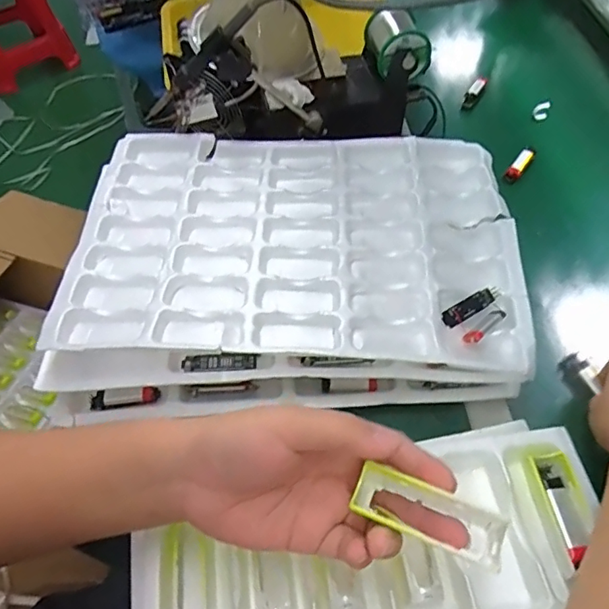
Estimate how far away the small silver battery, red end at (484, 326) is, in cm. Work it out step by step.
Opposite edges: (465, 343), (503, 310)
Physical span: about 4.8 cm
Span in pixels = sqrt((503 - 465)^2 + (343 - 310)^2) = 50 px
Focal length: about 510 px
Distance = focal length * physical span / span in pixels = 510 * 4.8 / 50 = 49.0 cm
